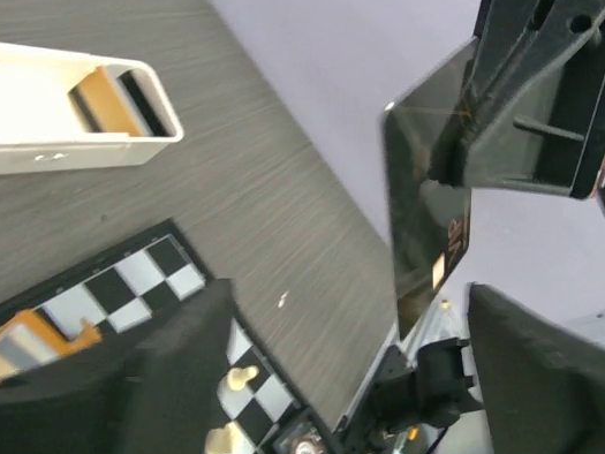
> Give the depth of the spot at pixel column 376, row 214 relative to the camera.
A. 1368mm
B. 855mm
B. 855mm
> How far back from the lens is the spot at pixel column 186, row 159?
A. 620mm
B. 1057mm
A. 620mm
> How far away from the viewer does the spot at pixel column 146, row 60 sit?
A. 312mm
B. 655mm
C. 149mm
D. 1372mm
B. 655mm
> Can you tell me whether the spot at pixel column 19, row 128 or the spot at pixel column 212, row 319 is closer to the camera?
A. the spot at pixel column 19, row 128
B. the spot at pixel column 212, row 319
B. the spot at pixel column 212, row 319
> Compute the norm of the vector from the spot at pixel column 296, row 445 to the spot at pixel column 376, row 214.
A. 758mm
B. 453mm
B. 453mm
